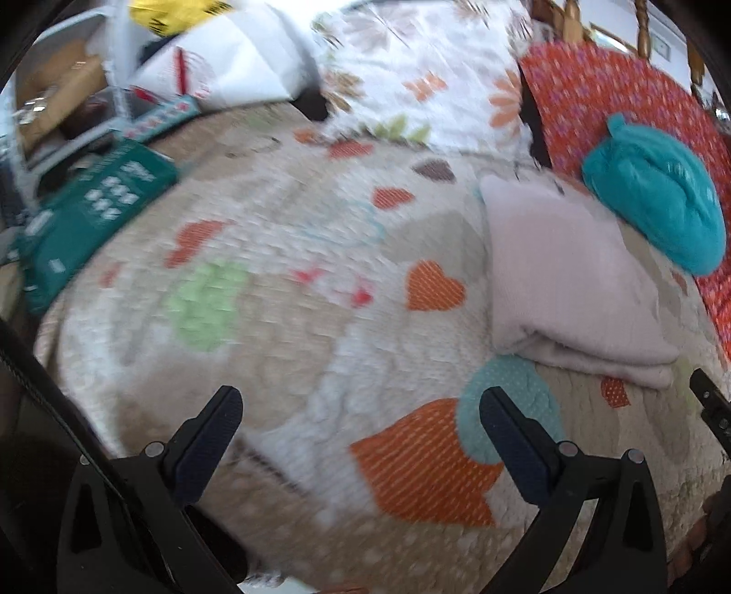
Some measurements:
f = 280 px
As far as I can tell, the point at (467, 324) is 8.2 inches from the camera.
When the pale pink garment at pixel (562, 283) and the heart-patterned quilt at pixel (293, 283) are compared by distance to the camera, the closer is the pale pink garment.
Of the point at (153, 169) and the point at (557, 422), the camera is closer to the point at (557, 422).
The range from the camera to the point at (476, 342) is 7.7 inches.
Ranking the point at (316, 289) and the point at (315, 234) by depth, the farther comes out as the point at (315, 234).
As far as I can tell, the point at (306, 497) is 5.5 inches from the camera.
The direct distance between the point at (557, 422) and the pale pink garment at pixel (562, 283) works out to 4.1 inches.
